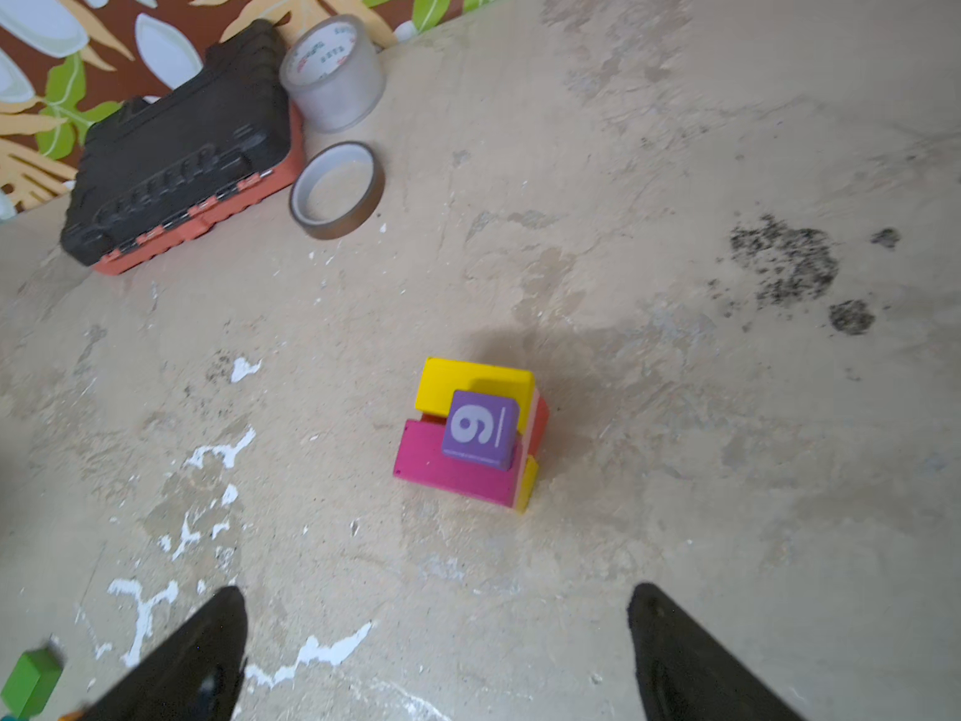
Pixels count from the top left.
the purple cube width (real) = 3 cm
